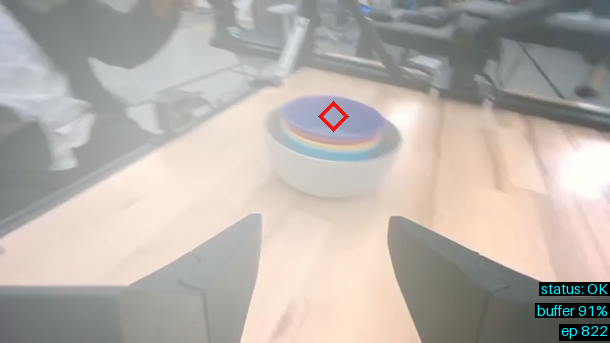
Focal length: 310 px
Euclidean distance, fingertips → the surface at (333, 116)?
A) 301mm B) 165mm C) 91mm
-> A
